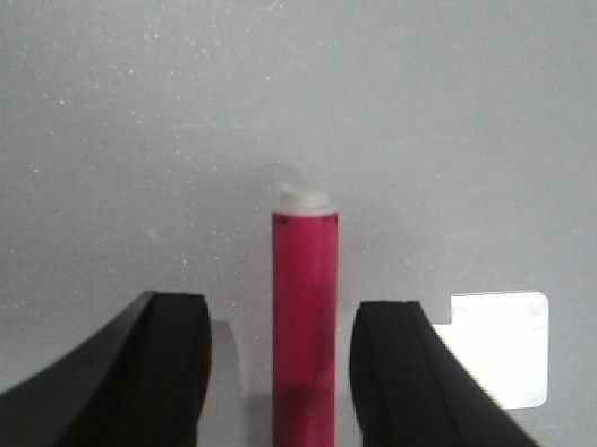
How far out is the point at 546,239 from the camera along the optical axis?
0.472 feet

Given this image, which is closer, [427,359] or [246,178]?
[427,359]

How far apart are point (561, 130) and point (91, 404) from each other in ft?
0.406

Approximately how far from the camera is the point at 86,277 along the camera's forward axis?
13.7 cm

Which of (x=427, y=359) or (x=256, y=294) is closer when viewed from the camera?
(x=427, y=359)

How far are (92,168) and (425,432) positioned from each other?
0.097 metres

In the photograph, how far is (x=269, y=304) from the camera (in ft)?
0.462

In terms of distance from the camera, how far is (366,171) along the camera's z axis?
0.139 metres

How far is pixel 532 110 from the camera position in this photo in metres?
0.140

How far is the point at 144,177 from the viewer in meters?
0.135

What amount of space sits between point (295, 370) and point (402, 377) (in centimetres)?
4.3

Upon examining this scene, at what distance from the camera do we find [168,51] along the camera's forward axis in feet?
0.433

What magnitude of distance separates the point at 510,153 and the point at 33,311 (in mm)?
124

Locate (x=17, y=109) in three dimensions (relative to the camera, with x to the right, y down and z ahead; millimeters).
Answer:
(-67, -27, 131)

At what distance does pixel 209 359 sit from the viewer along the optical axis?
0.121m

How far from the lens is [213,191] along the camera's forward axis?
0.136 meters

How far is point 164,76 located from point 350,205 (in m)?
0.055

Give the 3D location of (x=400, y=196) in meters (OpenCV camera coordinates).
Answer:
(0.026, -0.007, 0.140)

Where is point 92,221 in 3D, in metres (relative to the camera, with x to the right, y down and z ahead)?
(-0.050, -0.001, 0.135)

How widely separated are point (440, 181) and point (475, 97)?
2.2 cm
